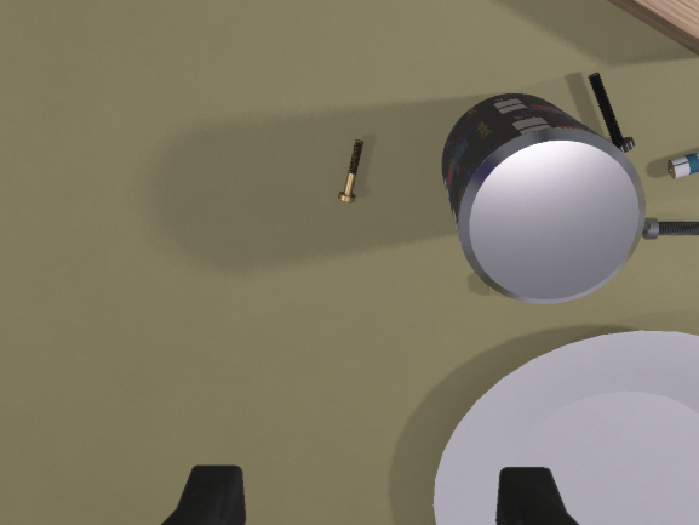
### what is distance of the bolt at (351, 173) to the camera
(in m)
0.364 metres

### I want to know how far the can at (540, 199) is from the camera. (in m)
0.258 metres

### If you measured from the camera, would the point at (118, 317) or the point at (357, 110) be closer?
The point at (357, 110)

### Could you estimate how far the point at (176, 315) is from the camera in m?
0.411 metres

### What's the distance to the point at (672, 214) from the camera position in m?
0.369 metres

